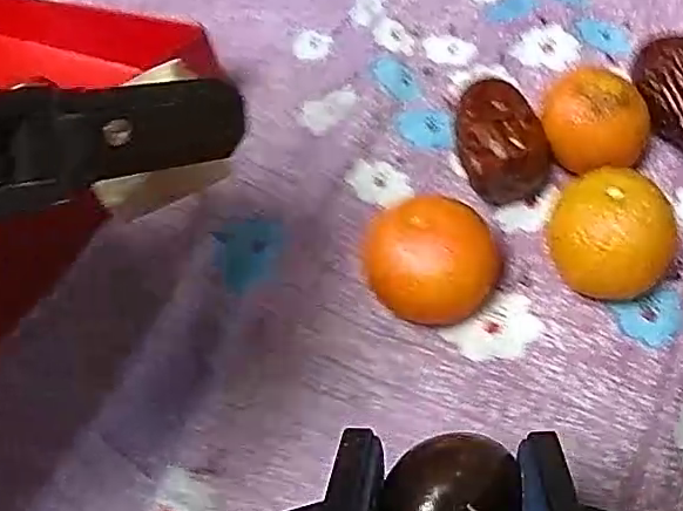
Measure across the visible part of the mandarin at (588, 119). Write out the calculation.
Actual span ≈ 3.2 cm
Edge pixels: (541, 126), (648, 111)
Apparent span = √((648 − 541)² + (126 − 111)²) = 108 px
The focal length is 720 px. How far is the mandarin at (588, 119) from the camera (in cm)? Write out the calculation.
Distance = focal length × actual span ÷ apparent span = 720 × 3.2 ÷ 108 = 21.3 cm
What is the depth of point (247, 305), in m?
0.202
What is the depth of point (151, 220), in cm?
23.4
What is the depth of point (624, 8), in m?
0.271
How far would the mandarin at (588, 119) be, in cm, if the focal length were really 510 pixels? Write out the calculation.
Distance = focal length × actual span ÷ apparent span = 510 × 3.2 ÷ 108 = 15.1 cm
